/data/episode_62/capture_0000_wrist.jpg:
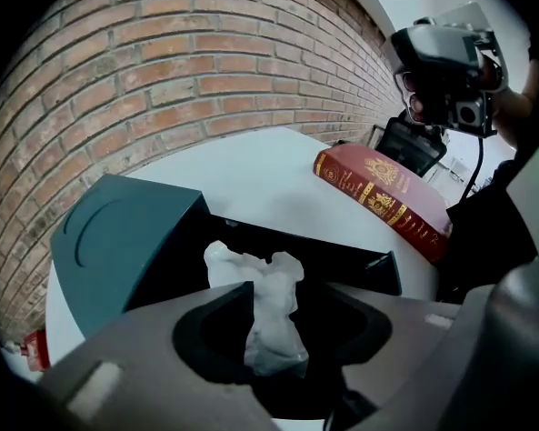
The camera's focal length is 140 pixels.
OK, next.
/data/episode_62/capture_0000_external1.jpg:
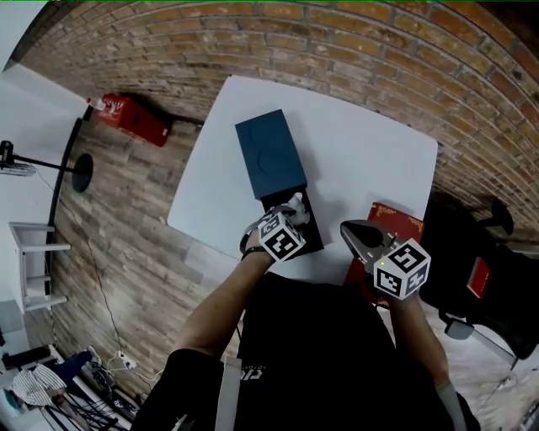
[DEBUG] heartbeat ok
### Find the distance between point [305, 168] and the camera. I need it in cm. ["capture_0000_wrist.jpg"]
About 28.2 cm

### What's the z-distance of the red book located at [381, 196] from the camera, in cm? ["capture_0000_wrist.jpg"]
About 17.1 cm

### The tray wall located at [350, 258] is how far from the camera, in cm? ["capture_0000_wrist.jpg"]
About 11.6 cm

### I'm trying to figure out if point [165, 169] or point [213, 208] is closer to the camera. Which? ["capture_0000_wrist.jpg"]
Point [213, 208]

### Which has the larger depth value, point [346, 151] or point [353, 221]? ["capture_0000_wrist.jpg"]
Point [346, 151]

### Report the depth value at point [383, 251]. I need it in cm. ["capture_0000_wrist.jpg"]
About 15.4 cm

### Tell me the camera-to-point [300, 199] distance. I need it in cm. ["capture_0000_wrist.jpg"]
About 21.7 cm

